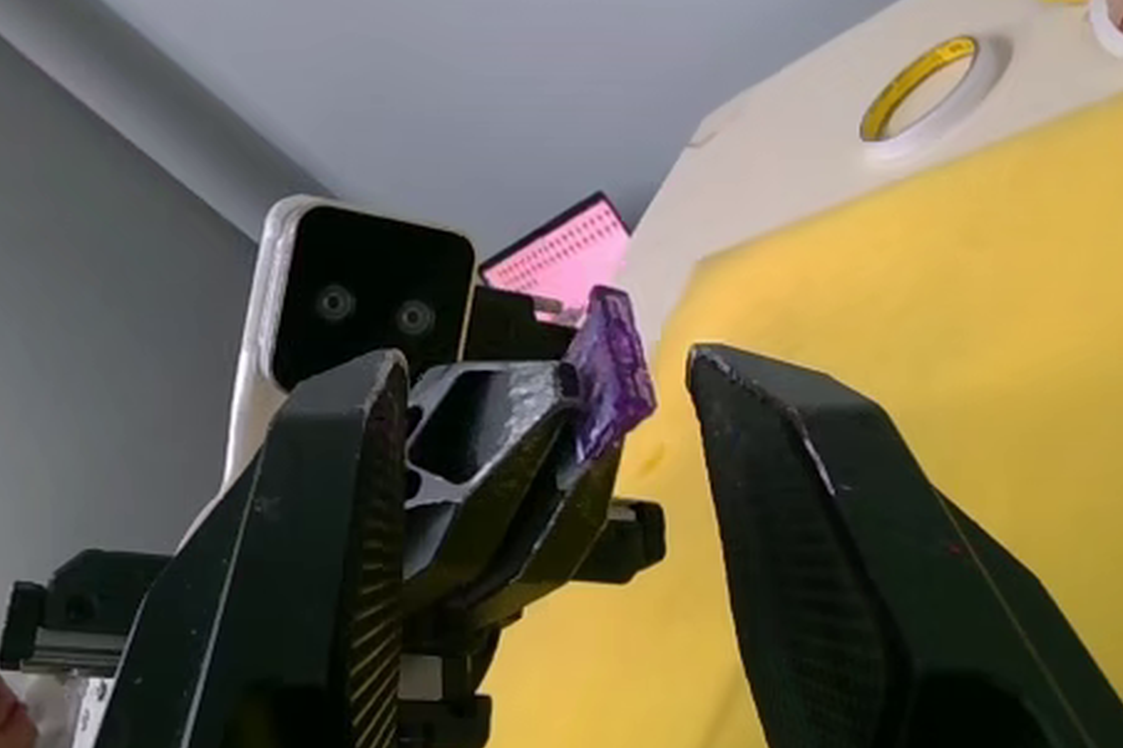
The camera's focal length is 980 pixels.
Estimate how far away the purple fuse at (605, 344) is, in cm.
10.0
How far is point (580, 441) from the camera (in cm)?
10.0
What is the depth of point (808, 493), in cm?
7.2
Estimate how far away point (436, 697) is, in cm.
15.7
